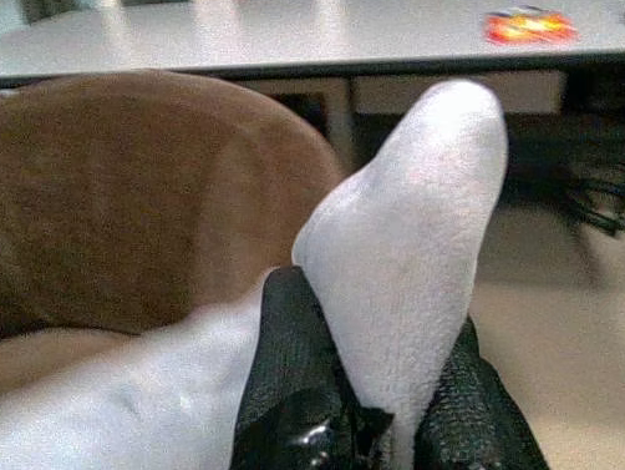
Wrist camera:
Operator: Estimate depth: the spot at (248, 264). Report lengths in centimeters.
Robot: 49.2 cm or so.
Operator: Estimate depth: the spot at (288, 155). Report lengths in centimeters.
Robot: 55.7 cm or so.
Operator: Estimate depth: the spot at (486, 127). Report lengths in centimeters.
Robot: 6.3 cm or so.
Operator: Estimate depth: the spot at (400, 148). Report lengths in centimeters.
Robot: 6.6 cm or so.
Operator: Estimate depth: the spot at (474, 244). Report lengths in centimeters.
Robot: 6.0 cm or so.
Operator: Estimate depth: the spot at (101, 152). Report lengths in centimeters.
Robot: 71.0 cm or so.
